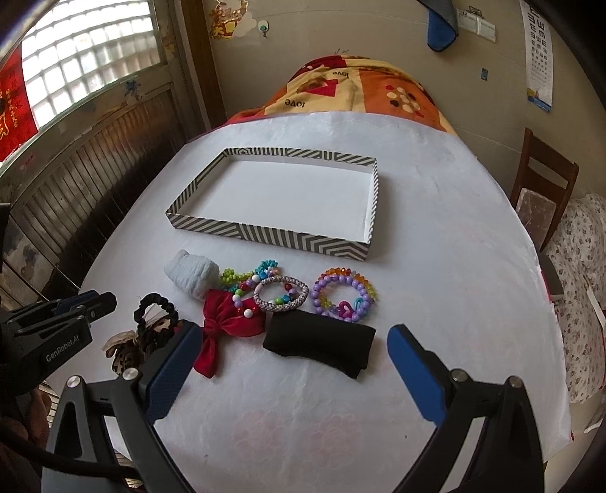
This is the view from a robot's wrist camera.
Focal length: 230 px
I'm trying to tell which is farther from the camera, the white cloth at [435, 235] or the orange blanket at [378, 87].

The orange blanket is further away.

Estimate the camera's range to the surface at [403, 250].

That's 30.4 centimeters.

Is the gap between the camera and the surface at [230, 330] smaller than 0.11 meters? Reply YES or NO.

NO.

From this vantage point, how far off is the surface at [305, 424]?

Looks like 18.7 centimeters.

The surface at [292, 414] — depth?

Maybe 19.5 centimeters.

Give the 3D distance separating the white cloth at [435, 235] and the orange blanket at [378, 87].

Best guess: 52.1 centimeters.

